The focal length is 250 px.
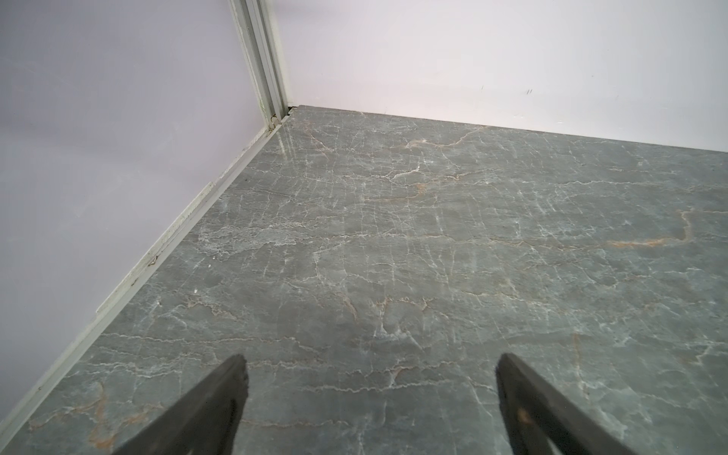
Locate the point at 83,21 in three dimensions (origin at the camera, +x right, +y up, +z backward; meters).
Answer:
(-0.234, 0.157, -0.210)

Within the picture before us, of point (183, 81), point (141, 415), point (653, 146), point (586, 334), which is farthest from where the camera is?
point (653, 146)

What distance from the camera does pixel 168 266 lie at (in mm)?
234

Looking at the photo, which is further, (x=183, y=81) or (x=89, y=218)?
(x=183, y=81)

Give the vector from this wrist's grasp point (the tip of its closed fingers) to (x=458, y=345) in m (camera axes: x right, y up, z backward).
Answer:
(0.066, -0.032, -0.090)

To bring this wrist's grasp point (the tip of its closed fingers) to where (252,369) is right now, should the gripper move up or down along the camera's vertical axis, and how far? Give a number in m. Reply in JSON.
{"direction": "down", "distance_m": 0.045}

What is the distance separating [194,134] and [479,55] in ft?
1.270

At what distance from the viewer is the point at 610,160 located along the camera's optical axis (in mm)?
327

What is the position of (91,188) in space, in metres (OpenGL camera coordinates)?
(-0.248, 0.030, -0.229)

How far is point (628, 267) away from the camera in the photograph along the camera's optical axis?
225 mm

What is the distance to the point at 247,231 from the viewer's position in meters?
0.260

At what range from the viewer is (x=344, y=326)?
19.6cm

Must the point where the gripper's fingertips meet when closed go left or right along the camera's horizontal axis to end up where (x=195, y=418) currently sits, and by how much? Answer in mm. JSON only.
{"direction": "left", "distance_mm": 46}

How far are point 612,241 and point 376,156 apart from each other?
0.262m

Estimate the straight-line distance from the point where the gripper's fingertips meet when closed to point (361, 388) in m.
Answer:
0.091

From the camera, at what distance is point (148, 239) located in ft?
0.898

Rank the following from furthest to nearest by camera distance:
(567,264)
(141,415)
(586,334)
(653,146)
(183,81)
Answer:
1. (653,146)
2. (183,81)
3. (567,264)
4. (586,334)
5. (141,415)

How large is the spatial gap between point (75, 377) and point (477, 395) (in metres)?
0.275

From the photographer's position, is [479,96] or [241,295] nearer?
[241,295]

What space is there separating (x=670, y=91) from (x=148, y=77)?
61.3 cm

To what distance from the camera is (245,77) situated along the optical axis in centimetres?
38.7

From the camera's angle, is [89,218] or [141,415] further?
[89,218]

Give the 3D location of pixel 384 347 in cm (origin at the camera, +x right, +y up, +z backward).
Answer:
(1.3, -8.4, -18.6)

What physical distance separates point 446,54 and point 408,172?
0.179 meters

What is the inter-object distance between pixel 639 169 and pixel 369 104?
0.370m

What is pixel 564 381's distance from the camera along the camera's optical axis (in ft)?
0.552

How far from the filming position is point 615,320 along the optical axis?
194 mm
